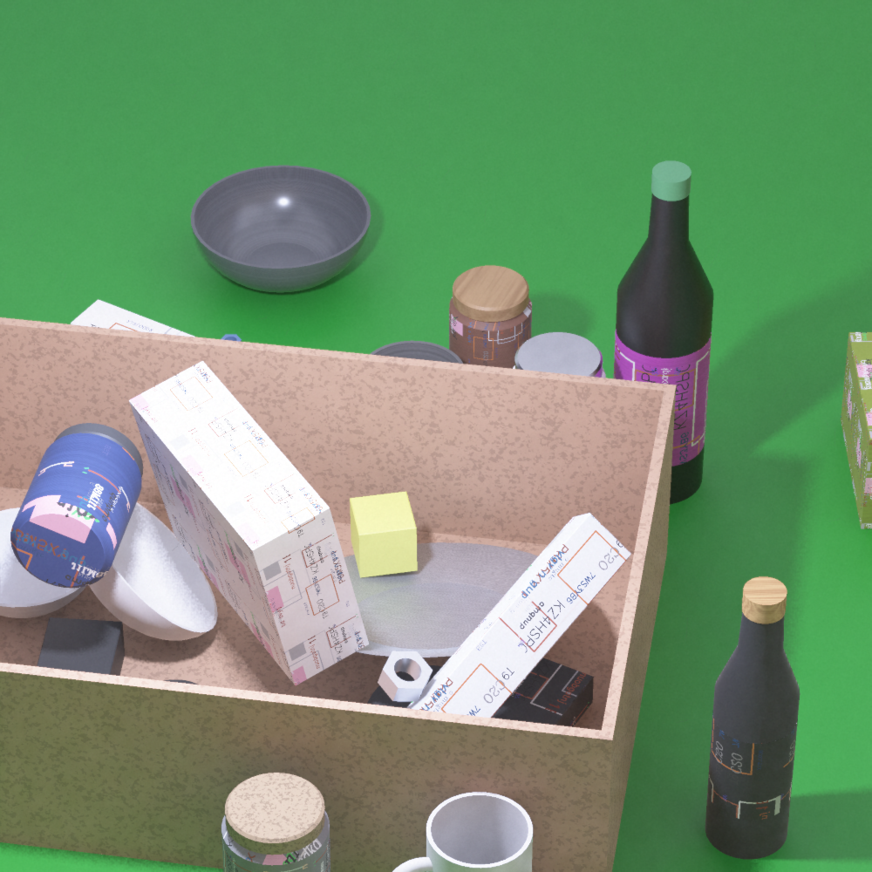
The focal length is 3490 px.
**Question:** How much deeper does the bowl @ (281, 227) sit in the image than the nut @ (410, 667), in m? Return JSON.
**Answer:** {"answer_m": 0.61}

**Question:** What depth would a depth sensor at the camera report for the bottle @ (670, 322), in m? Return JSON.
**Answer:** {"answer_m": 2.72}

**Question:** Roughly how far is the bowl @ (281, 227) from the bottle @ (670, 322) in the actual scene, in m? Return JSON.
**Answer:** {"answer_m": 0.53}

